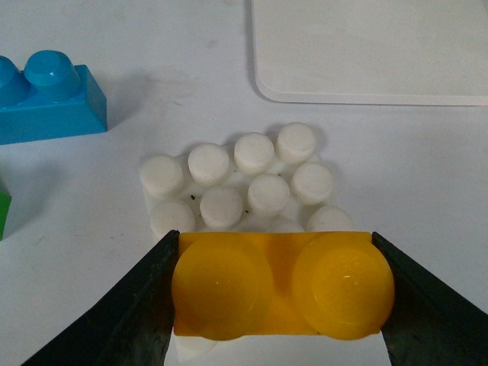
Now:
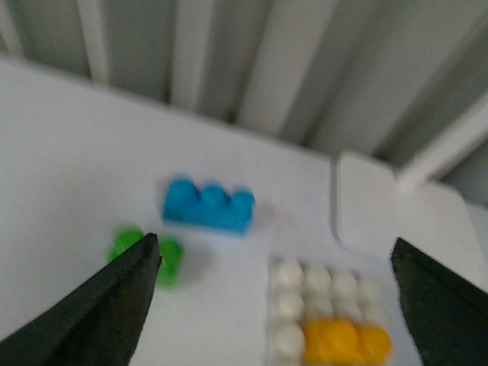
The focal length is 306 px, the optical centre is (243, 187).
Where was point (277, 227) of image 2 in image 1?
[161, 101]
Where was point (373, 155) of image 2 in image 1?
out of view
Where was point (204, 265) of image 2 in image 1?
[49, 189]
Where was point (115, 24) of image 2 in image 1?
out of view
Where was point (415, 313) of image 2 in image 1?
on the gripper
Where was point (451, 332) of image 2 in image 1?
on the gripper
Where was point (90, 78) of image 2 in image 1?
out of view
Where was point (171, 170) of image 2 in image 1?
out of view
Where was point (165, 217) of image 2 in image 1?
out of view
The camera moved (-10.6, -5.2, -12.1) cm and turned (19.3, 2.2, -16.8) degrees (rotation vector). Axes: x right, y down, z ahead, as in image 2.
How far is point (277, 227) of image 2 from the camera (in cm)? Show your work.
Match in image 1: (161, 101)
Lens distortion: small
With the camera's turn undone = (161, 101) rotated by (-19.3, -2.2, 16.8) degrees = (165, 184)
Parallax in x = 165 - 277 = -112 px
Pixels from centre = 165 - 243 = -78 px
Depth = (focal length × move right - pixels from centre × move ahead) / parallax = (306 × (-10.6) - (-78) × (-12.1)) / (-112) = (-3243.6 - 943.8) / (-112) = -4187.4 / (-112) = 37.4 cm
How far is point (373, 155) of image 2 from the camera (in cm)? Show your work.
Match in image 1: out of view, so can't triangulate
Estimated depth ≈ 51.3 cm
